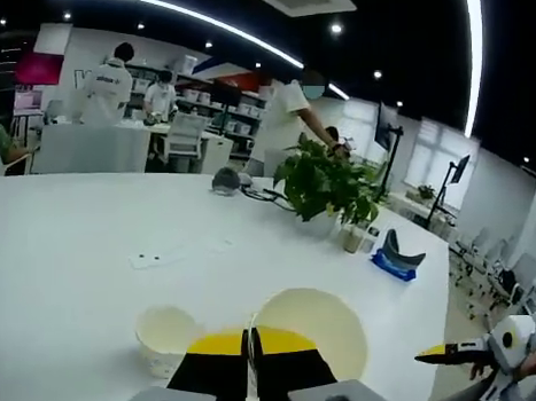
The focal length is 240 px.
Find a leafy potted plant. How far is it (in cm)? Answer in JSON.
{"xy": [328, 182], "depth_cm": 71.4}
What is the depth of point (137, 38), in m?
3.686
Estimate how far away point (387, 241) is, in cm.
74.0
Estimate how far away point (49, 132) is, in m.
0.675
